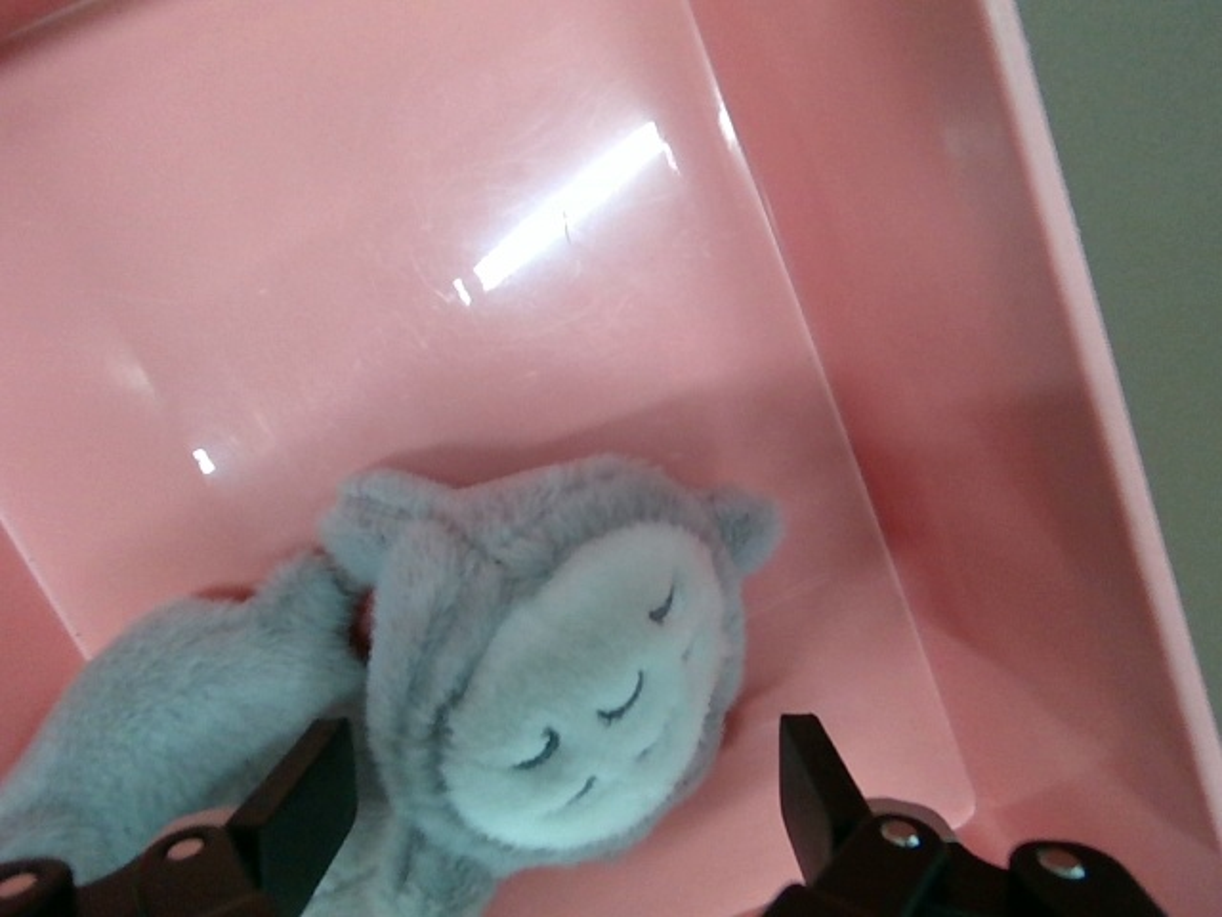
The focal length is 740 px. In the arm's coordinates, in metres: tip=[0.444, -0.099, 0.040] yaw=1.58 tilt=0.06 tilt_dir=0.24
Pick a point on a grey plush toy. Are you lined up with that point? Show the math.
Grey plush toy: pixel (554, 677)
Where the gripper would land: (566, 730)
Offset right in the image ≈ 0.000 m
Offset up in the image ≈ 0.025 m
Image right, in the arm's axes = (cos(yaw), sin(yaw)) = (cos(1.58), sin(1.58)) = (-0.009, 1.000)
Image up, in the arm's axes = (-sin(yaw), cos(yaw)) = (-1.000, -0.009)
Move = offset right × image right + offset up × image up = 0.000 × (-0.009, 1.000) + 0.025 × (-1.000, -0.009) = (-0.025, 0.000) m
Target = tip + move = (0.444, -0.099) + (-0.025, 0.000) = (0.419, -0.099) m
Distance to move = √((-0.025)² + 0.000²) = 0.025 m
Lined up (within 0.02 m)? 0.025 ≥ 0.02, so no
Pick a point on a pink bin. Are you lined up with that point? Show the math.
Pink bin: pixel (472, 239)
Where the gripper would land: (566, 730)
Offset right in the image ≈ -0.022 m
Offset up in the image ≈ 0.109 m
Image right, in the arm's axes = (cos(yaw), sin(yaw)) = (cos(1.58), sin(1.58)) = (-0.009, 1.000)
Image up, in the arm's axes = (-sin(yaw), cos(yaw)) = (-1.000, -0.009)
Move = offset right × image right + offset up × image up = -0.022 × (-0.009, 1.000) + 0.109 × (-1.000, -0.009) = (-0.109, -0.023) m
Target = tip + move = (0.444, -0.099) + (-0.109, -0.023) = (0.335, -0.122) m
Distance to move = √((-0.109)² + (-0.023)²) = 0.111 m
Lined up (within 0.02 m)? 0.111 ≥ 0.02, so no
